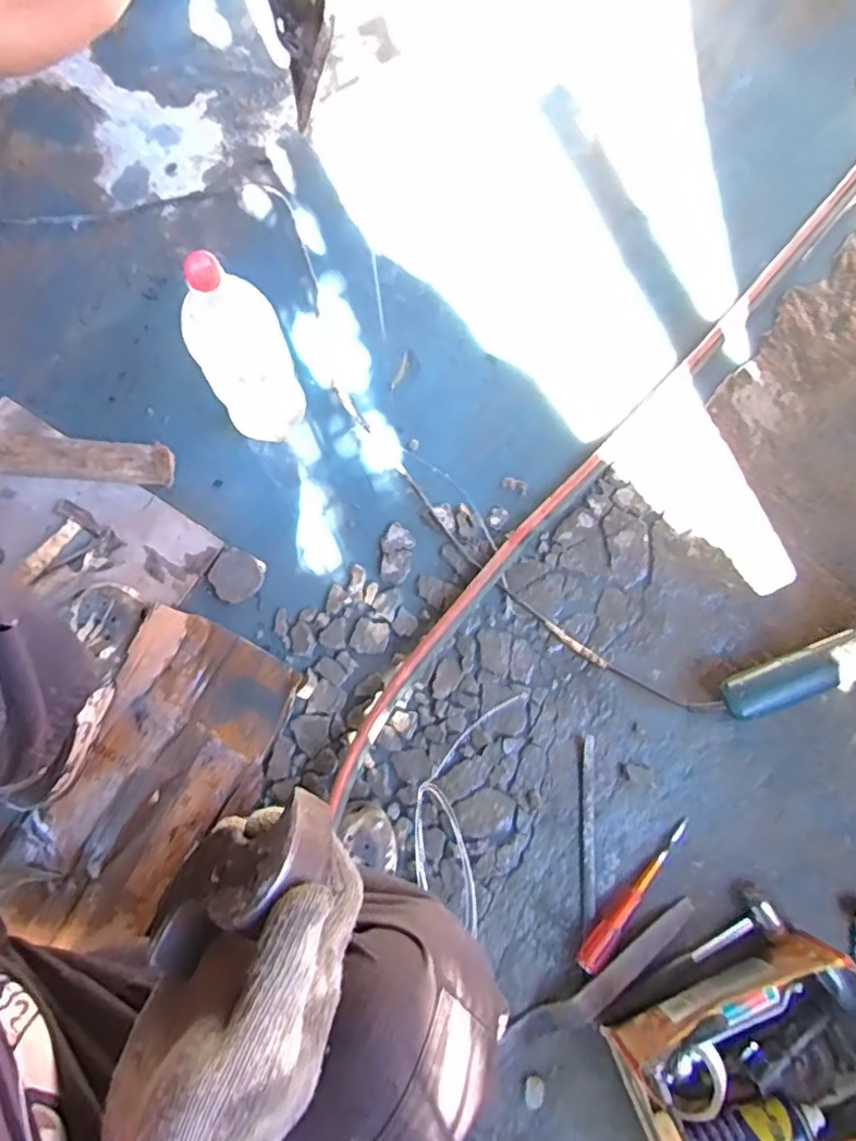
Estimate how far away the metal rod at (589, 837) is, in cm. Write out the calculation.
Opposite edges: (586, 734), (589, 932)
Actual size across the line of sight ≈ 22.4 cm
Size in pixels = √((589 − 586)² + (932 − 734)²) = 198 px
Focal length ≈ 650 px
Depth = focal length × actual size ÷ size in pixels = 650 × 22.4 ÷ 198 = 73.5 cm
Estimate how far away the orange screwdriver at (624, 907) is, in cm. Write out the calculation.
Opposite edges: (680, 820), (587, 975)
Actual size across the line of sight ≈ 19.8 cm
Size in pixels = √((680 − 587)² + (975 − 820)²) = 181 px
Depth = focal length × actual size ÷ size in pixels = 650 × 19.8 ÷ 181 = 71.1 cm
